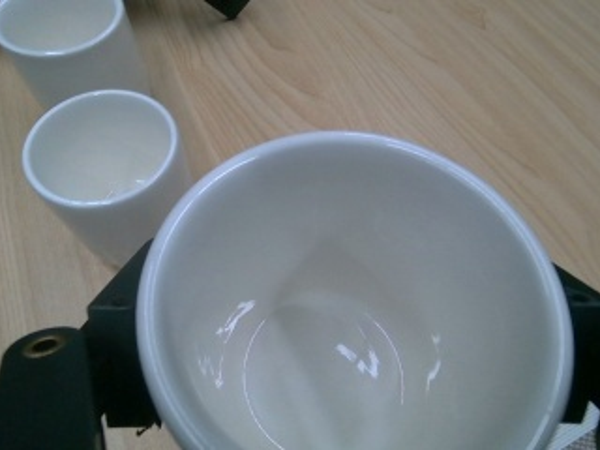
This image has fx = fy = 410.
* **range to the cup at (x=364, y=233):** 0.093 m
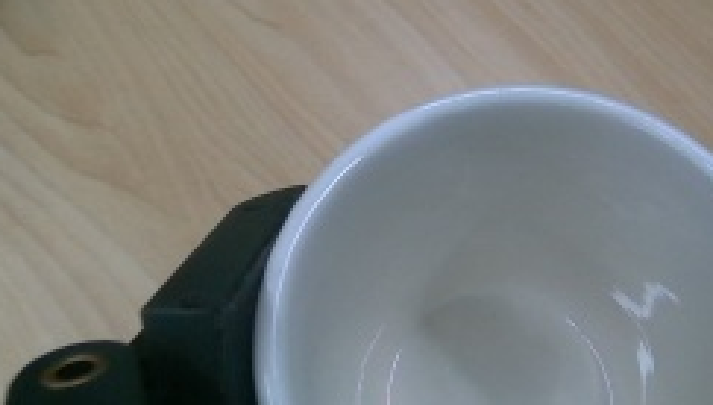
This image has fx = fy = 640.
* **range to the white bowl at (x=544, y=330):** 0.094 m
